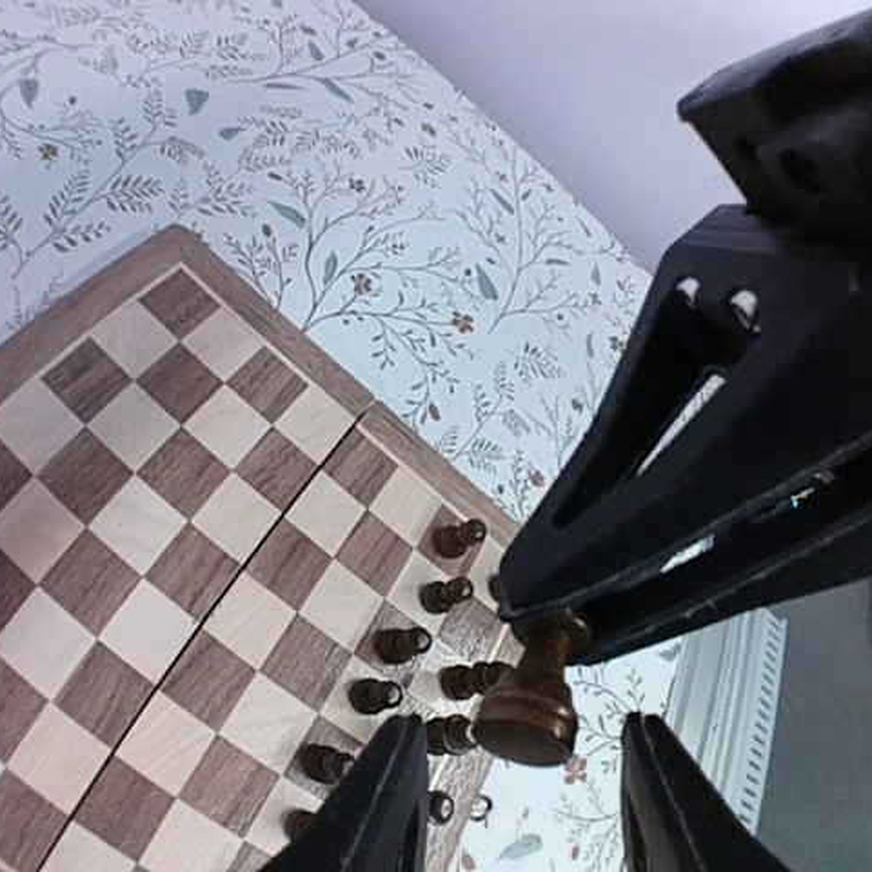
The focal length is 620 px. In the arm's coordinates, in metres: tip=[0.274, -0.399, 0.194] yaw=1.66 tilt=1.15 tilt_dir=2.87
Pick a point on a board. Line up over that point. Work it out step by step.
Board: pixel (129, 475)
Going straight down, the gripper lands at: (525, 740)
Offset right in the image ≈ -0.075 m
Offset up in the image ≈ 0.093 m
Image right, in the arm's axes = (cos(yaw), sin(yaw)) = (cos(1.66), sin(1.66)) = (-0.089, 0.996)
Image up, in the arm's axes = (-sin(yaw), cos(yaw)) = (-0.996, -0.089)
Move = offset right × image right + offset up × image up = -0.075 × (-0.089, 0.996) + 0.093 × (-0.996, -0.089) = (-0.086, -0.083) m
New position = tip + move = (0.274, -0.399) + (-0.086, -0.083) = (0.188, -0.482) m
Distance to move = √((-0.086)² + (-0.083)²) = 0.120 m
Lined up already (within 0.02 m)? 0.120 ≥ 0.02, so no
